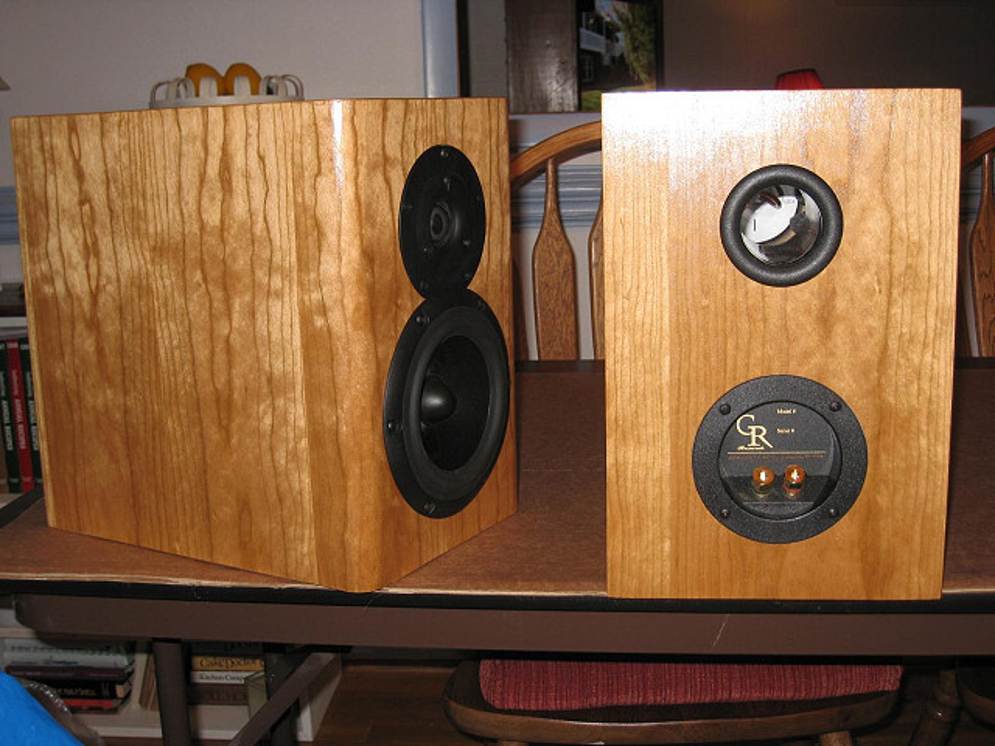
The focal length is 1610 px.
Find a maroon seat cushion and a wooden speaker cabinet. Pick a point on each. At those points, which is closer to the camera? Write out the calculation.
Maroon seat cushion: at (670, 684), depth ~ 146.7 cm
Wooden speaker cabinet: at (781, 342), depth ~ 113.9 cm
Depths: 113.9 < 146.7
Closer: wooden speaker cabinet
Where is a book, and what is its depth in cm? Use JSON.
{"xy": [31, 409], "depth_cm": 213.4}
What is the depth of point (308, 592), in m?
1.212
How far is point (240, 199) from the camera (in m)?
1.161
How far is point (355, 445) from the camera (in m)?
1.177
